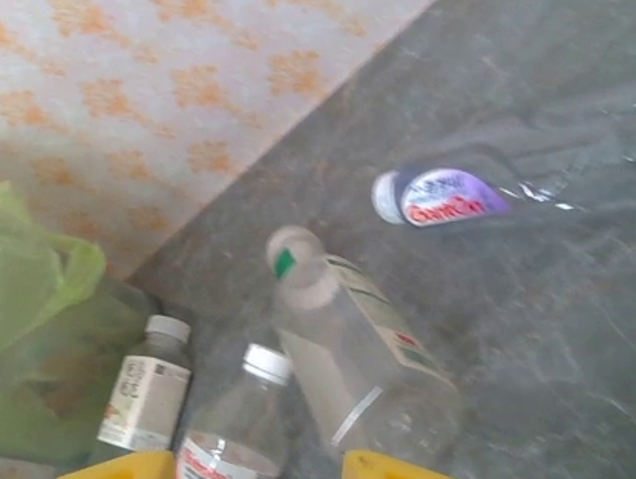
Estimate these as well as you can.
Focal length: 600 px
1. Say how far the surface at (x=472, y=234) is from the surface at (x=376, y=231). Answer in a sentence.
The surface at (x=472, y=234) and the surface at (x=376, y=231) are 8.5 cm apart.
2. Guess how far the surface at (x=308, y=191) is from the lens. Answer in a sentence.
From where the picture was taken, the surface at (x=308, y=191) is about 52.3 cm away.
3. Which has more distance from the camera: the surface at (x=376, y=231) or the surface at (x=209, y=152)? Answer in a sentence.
In this photo, of the surface at (x=209, y=152) and the surface at (x=376, y=231), the more distant one is the surface at (x=209, y=152).
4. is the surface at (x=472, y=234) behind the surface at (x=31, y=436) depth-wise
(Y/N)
N
